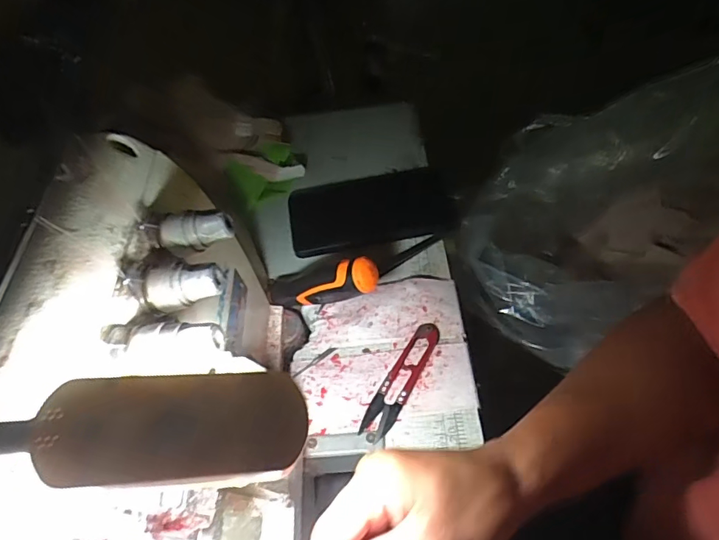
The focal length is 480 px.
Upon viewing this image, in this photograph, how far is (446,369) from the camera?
38.9cm

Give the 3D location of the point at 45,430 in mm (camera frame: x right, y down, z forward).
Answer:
(-88, 45, 135)

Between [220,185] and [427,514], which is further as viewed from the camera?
[220,185]

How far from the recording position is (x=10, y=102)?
17.91 inches

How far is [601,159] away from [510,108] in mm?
128

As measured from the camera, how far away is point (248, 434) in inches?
5.83

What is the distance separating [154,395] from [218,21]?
1.640 feet

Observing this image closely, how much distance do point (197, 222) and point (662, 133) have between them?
1.709 feet

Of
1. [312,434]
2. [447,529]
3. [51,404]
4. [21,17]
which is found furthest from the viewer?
[21,17]

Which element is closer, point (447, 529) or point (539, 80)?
point (447, 529)

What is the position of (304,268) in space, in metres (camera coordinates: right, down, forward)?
(-0.053, -0.001, 0.462)

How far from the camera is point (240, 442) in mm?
147

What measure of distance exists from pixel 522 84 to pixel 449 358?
1.189 feet

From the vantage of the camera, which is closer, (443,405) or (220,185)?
(443,405)

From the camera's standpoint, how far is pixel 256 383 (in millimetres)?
158

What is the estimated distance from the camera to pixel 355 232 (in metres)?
0.464

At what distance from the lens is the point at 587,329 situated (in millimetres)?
423

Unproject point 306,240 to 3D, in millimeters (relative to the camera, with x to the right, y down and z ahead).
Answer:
(-51, -28, 463)

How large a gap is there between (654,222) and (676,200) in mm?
32

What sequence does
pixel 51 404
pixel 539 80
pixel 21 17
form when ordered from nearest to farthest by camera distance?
pixel 51 404, pixel 21 17, pixel 539 80

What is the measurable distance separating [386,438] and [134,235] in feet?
0.761

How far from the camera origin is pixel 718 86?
0.495 m

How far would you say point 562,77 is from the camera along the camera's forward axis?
1.971 feet
